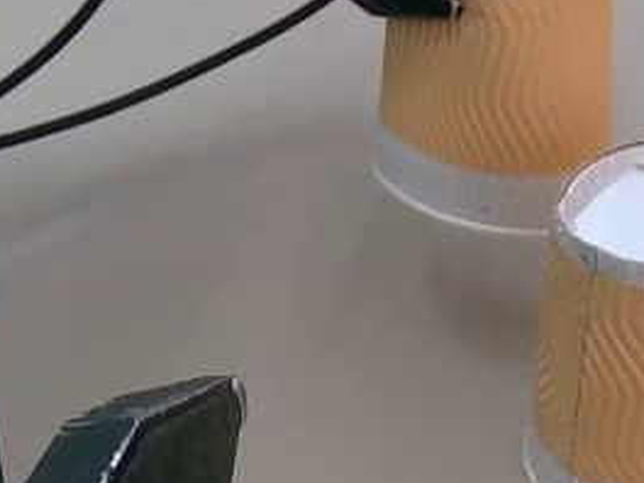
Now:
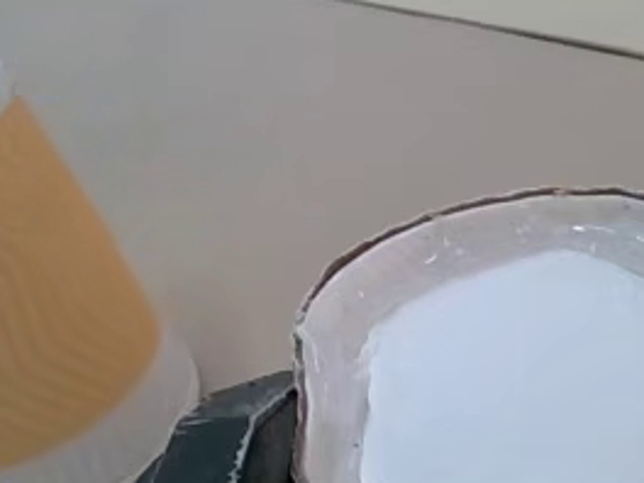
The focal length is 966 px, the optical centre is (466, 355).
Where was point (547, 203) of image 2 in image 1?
moved
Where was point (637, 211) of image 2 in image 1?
moved
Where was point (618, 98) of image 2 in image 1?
out of view
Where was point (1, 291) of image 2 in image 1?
out of view
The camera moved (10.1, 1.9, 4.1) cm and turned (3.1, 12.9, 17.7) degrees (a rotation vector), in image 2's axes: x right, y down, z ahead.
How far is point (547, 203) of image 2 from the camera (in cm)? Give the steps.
Match in image 1: it moved, so can't triangulate
Depth ≈ 11.3 cm
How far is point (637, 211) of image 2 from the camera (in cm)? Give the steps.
Match in image 1: it moved, so can't triangulate
Depth ≈ 10.9 cm
